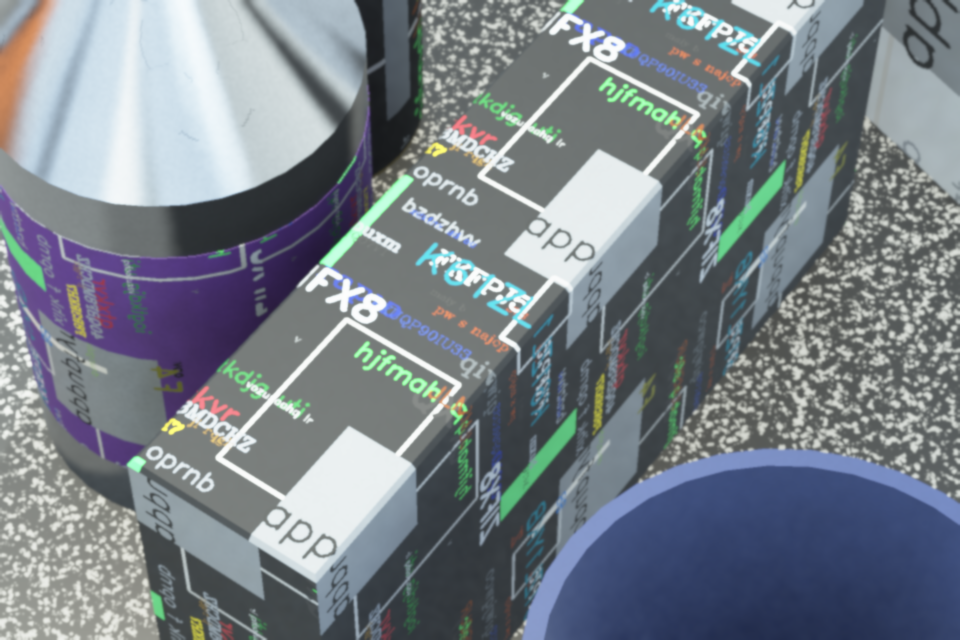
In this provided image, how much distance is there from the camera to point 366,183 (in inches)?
18.12

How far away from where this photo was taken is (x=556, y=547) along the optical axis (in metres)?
0.479

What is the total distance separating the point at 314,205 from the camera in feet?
1.446

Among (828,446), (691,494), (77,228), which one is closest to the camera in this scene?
(691,494)

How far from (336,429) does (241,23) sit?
0.069 m

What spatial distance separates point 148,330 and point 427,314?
0.196ft

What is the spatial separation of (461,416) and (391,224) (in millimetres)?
39

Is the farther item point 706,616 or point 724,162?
point 724,162

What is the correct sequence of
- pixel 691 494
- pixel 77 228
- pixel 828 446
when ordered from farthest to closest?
pixel 828 446
pixel 77 228
pixel 691 494

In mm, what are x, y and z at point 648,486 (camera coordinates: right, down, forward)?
(25, 25, 389)

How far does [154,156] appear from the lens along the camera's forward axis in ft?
1.382

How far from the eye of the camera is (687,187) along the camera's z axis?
44.4cm

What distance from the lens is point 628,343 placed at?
457mm

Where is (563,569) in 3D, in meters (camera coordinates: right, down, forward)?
(0.012, 0.036, 0.381)

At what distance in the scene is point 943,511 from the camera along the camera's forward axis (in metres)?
0.387

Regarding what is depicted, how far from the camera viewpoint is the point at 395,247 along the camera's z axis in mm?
424

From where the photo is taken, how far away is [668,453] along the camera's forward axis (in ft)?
1.668

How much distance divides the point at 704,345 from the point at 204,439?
0.422 feet

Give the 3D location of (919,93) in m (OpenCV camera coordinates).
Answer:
(0.090, -0.046, 0.538)

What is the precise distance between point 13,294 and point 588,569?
187mm

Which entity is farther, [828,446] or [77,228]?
[828,446]

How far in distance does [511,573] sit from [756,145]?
0.285ft
